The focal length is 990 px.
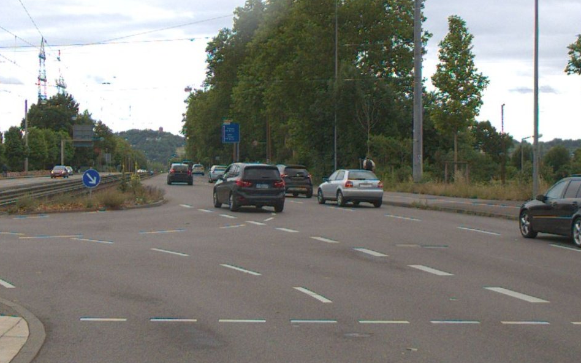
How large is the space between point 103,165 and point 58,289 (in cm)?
2060

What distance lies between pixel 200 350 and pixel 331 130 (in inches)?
2350

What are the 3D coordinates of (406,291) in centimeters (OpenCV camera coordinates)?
(147, 135, 1292)

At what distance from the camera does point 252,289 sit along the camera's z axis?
12957mm

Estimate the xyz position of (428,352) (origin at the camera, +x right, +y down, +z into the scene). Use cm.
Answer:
(119, 142, 881)

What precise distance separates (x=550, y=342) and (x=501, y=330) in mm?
732

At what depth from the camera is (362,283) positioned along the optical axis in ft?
45.1

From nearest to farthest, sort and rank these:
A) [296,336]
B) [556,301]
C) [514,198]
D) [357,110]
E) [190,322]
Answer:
[296,336], [190,322], [556,301], [514,198], [357,110]

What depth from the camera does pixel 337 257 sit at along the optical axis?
17741mm

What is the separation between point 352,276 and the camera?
1466cm

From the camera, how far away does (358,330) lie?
981 cm

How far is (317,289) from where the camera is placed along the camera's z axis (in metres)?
13.0

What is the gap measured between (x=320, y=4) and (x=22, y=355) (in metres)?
61.9

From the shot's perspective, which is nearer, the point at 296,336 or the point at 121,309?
the point at 296,336

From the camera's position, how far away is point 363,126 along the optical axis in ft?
208

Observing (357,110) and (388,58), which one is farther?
(388,58)

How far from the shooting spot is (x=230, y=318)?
1037 cm

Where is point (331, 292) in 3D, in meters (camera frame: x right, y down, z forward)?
(0.51, 1.34, 12.62)

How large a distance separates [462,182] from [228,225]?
80.0ft

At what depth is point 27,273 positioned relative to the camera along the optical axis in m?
14.2

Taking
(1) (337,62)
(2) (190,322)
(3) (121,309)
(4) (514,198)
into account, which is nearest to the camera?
(2) (190,322)

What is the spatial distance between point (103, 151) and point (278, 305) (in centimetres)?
2212

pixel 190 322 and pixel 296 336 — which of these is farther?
pixel 190 322
